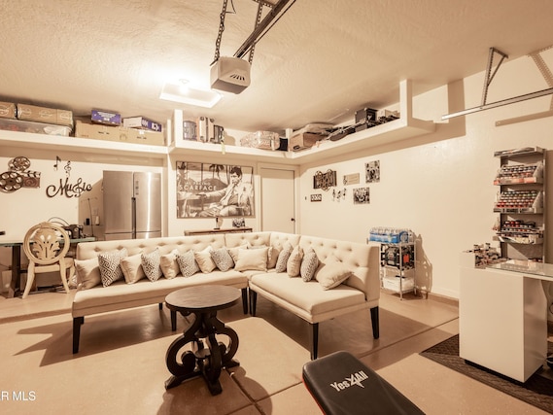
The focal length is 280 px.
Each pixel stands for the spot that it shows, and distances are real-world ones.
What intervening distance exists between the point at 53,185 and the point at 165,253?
280 centimetres

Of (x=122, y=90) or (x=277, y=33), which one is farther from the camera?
(x=122, y=90)

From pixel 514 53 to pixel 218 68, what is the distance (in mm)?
3104

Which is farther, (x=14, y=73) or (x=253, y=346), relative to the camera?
(x=14, y=73)

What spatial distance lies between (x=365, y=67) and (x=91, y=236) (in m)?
4.95

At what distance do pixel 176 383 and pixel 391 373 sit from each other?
1.58 m

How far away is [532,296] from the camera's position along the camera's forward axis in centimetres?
198

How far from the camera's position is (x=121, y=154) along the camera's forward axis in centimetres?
507

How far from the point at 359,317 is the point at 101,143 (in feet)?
15.0

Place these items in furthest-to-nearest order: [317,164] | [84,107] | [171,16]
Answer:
[317,164]
[84,107]
[171,16]

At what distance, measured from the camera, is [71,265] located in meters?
4.38

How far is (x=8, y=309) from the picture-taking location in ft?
11.7

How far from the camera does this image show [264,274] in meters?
3.33

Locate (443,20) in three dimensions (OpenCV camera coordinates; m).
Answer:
(1.45, -1.62, 2.45)

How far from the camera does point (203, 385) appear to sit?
204 cm

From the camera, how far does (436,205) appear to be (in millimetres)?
3810

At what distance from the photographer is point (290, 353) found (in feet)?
8.06

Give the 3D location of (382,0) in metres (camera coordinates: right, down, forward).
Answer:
(0.83, -1.62, 2.21)

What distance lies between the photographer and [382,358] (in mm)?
2353

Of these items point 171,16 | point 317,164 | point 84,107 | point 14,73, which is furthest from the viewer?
point 317,164

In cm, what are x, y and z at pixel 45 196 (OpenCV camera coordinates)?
(-377, -17, 466)

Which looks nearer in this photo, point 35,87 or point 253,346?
point 253,346

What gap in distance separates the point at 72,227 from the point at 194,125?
2526mm
